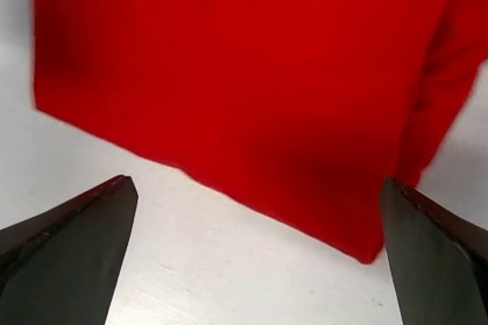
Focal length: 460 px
(1) In which direction and by how much should the end effector translate sideways to align with the red cloth near (274, 21)? Answer in centimeters.
Solution: 0.5 to the right
(2) how much further forward from the jaw tips to the red cloth near (274, 21)
Answer in centimeters.
Solution: 10.4
